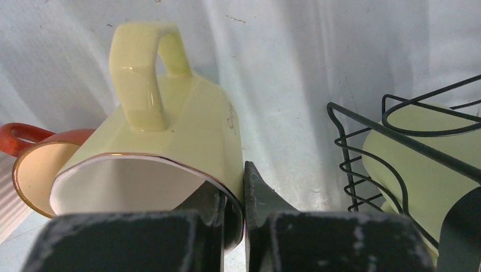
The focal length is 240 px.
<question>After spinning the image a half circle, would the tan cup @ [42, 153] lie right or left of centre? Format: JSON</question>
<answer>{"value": "right"}</answer>
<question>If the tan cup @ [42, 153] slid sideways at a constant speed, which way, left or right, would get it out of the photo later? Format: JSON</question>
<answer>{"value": "right"}</answer>
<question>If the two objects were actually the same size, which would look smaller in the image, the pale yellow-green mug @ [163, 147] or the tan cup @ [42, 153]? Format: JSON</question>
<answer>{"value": "the tan cup"}</answer>
